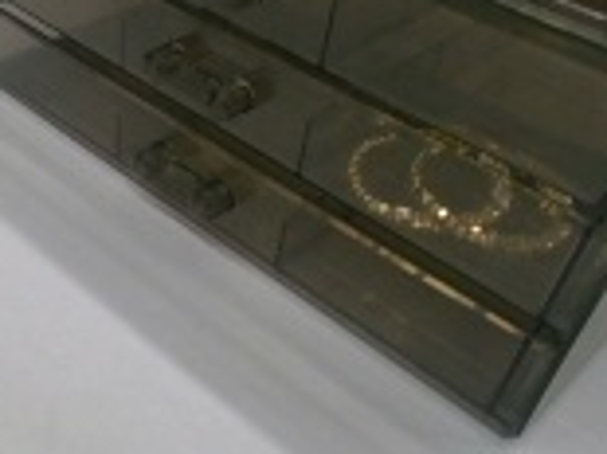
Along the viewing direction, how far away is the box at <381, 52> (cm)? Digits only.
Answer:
20.7
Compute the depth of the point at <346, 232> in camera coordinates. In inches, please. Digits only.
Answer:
9.3
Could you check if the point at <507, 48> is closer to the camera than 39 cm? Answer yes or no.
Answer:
yes
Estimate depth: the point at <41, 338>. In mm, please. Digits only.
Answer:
225
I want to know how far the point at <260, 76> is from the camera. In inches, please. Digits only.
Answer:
9.1
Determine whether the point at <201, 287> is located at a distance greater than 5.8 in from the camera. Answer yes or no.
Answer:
yes
